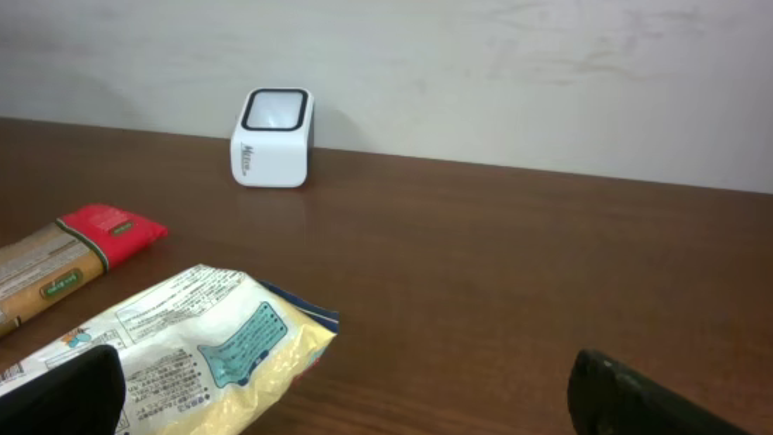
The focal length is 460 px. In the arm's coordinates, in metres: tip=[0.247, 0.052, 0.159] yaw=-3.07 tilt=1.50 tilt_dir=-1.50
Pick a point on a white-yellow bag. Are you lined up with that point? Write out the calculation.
White-yellow bag: at (214, 338)
Where the gripper would land if lowered vertically: below the picture
Gap right in the picture ≈ -0.086 m
Gap up in the picture ≈ 0.150 m
Picture right, in the arm's axes = (cos(yaw), sin(yaw)) = (cos(-3.07), sin(-3.07)) = (-0.997, -0.072)
Picture up, in the arm's axes = (-sin(yaw), cos(yaw)) = (0.072, -0.997)
Move = gap right × picture right + gap up × picture up = -0.086 × (-0.997, -0.072) + 0.150 × (0.072, -0.997) = (0.097, -0.143) m
New position = tip + move = (0.247, 0.052) + (0.097, -0.143) = (0.344, -0.091) m
Distance to move = √(0.097² + (-0.143)²) = 0.173 m
Lined up (within 0.02 m)? 0.173 ≥ 0.02, so no
